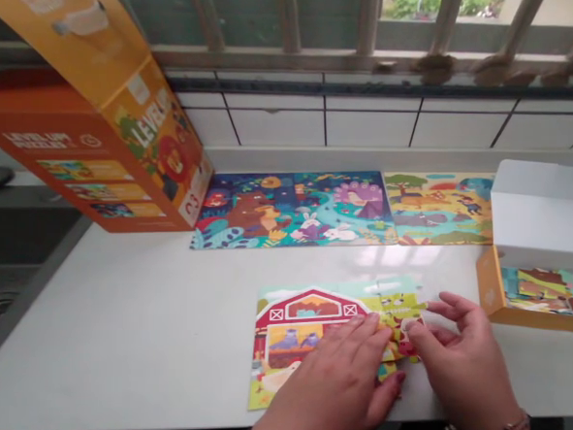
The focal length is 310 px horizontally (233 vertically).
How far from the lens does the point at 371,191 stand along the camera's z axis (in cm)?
55.9

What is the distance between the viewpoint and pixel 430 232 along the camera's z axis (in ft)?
1.51

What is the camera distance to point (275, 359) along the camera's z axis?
12.64 inches

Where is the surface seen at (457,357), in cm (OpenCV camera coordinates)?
(14.7, 16.3, 22.5)

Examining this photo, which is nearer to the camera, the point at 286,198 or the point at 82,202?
the point at 82,202

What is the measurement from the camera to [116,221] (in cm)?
50.8

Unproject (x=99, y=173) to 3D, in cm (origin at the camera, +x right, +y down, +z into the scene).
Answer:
(-20.9, -5.7, 42.8)

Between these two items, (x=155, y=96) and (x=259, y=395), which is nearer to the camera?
(x=259, y=395)

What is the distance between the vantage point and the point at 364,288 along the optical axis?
38.6 centimetres

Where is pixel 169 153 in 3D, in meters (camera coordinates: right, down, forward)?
(-0.148, -0.102, 0.477)

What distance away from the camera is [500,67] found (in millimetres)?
453

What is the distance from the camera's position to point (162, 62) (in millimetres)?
529

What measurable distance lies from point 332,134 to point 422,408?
0.54m

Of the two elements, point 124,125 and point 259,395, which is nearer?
point 259,395

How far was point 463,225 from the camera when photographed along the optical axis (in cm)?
46.7

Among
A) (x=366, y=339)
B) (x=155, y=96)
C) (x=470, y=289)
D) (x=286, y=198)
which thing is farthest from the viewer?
(x=286, y=198)

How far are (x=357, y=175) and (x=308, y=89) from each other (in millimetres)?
193

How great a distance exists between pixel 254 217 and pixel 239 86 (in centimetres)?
24.7

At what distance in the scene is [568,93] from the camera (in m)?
0.46

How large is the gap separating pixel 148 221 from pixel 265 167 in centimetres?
24.9

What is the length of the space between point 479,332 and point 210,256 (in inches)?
14.54

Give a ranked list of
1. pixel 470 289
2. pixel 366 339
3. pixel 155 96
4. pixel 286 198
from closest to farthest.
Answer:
pixel 366 339 < pixel 470 289 < pixel 155 96 < pixel 286 198

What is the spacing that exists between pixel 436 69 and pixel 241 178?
1.249ft
